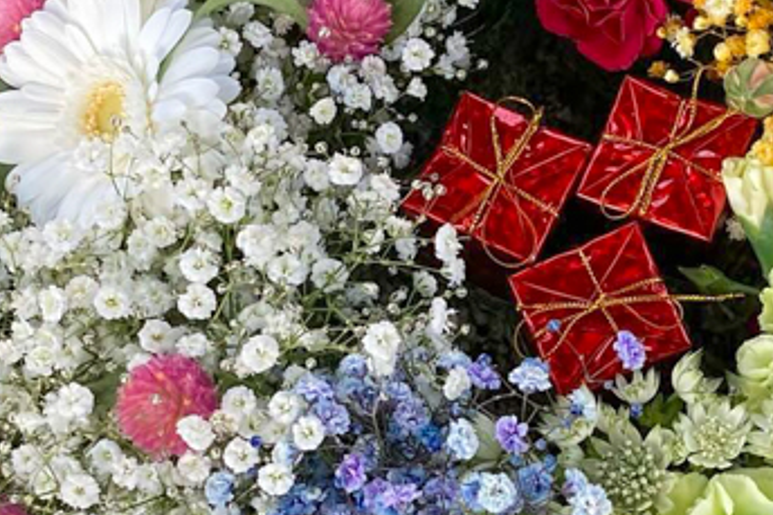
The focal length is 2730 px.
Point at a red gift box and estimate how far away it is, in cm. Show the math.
Pixel: (497, 176)
Opposite edges: (401, 203), (585, 165)
Size in pixels = sqrt((585 - 401)^2 + (203 - 165)^2) = 188 px
Actual size ≈ 5.9 cm
Depth = focal length * actual size / size in pixels = 2730 * 5.9 / 188 = 85.7 cm
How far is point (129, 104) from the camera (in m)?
0.791
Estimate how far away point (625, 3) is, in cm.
82.9
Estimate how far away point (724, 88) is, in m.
0.851
